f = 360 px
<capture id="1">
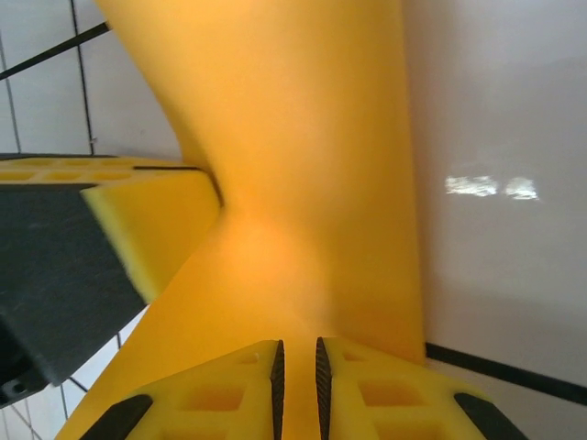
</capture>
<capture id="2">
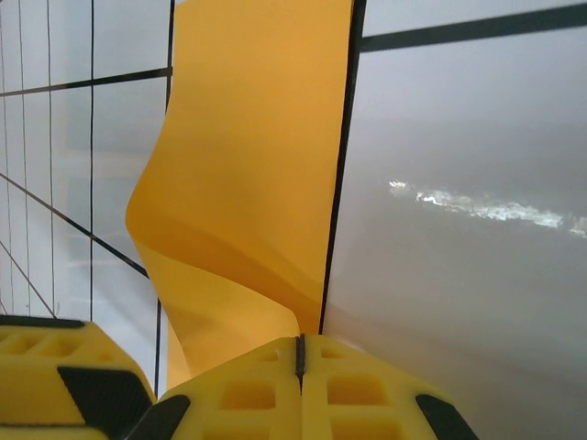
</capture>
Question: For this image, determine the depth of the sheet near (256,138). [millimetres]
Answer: About 120 millimetres from the camera.

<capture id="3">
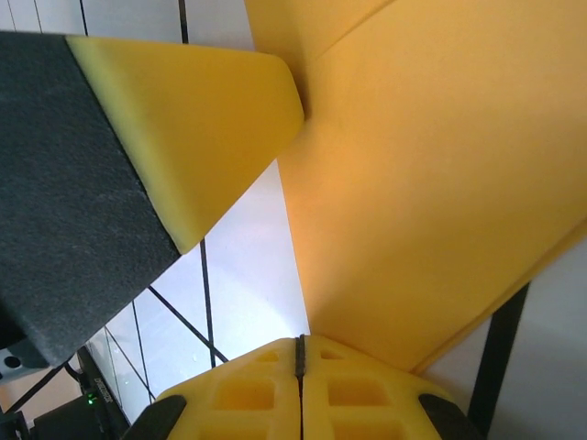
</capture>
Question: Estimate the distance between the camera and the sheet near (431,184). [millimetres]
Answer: 62 millimetres from the camera.

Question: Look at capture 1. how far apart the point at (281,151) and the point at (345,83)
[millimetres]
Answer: ~26 millimetres

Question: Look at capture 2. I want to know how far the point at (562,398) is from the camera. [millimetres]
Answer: I'd say 69 millimetres.

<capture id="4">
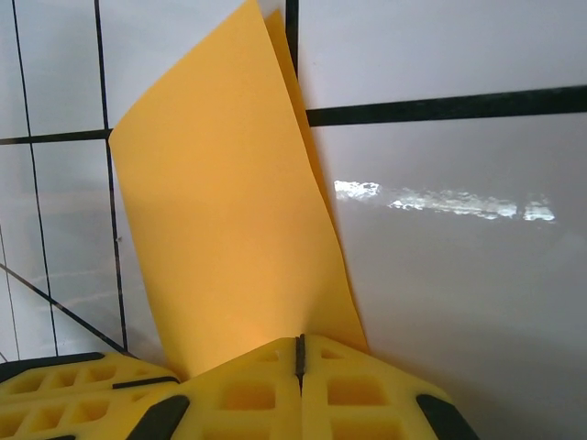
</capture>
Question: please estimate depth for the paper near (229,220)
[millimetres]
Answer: I'd estimate 108 millimetres.

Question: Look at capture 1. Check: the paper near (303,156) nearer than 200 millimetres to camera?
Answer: yes

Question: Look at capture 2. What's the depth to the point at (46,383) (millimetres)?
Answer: About 95 millimetres from the camera.

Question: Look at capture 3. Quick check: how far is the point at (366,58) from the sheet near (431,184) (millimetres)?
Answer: Just about 26 millimetres.

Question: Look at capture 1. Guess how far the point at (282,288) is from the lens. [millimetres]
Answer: 111 millimetres or so.

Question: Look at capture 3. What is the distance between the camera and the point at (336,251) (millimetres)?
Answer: 83 millimetres, roughly.

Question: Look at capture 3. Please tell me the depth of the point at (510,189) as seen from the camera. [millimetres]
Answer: It's 53 millimetres away.

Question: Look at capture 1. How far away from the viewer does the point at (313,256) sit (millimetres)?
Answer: Approximately 102 millimetres.

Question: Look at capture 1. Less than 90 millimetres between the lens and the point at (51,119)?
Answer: no

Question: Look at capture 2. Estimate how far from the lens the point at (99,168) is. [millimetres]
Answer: That's 228 millimetres.

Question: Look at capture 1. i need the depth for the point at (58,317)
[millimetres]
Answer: Approximately 92 millimetres.

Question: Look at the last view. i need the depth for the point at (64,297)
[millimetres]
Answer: 212 millimetres.

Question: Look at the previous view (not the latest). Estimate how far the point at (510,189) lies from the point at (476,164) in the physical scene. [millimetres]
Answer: Roughly 6 millimetres.

